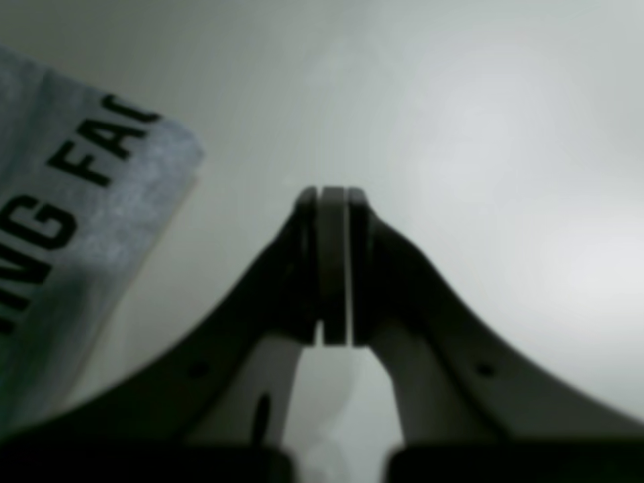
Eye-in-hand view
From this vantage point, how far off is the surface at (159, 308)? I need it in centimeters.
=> 22.3 centimeters
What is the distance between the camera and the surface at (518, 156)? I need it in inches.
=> 10.0 inches
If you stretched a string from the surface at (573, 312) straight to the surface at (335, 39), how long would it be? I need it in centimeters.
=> 25.5 centimeters
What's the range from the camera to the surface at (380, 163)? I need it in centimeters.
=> 25.1 centimeters
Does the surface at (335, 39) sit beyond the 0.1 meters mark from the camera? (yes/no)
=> yes
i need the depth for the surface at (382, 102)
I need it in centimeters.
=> 26.2 centimeters
